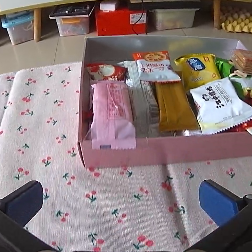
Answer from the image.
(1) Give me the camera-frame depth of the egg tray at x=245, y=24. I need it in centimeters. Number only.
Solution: 113.1
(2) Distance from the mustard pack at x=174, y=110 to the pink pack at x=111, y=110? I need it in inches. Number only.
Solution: 2.9
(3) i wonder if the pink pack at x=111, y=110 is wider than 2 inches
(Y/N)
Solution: N
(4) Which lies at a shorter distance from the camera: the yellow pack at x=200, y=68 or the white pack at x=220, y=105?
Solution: white pack
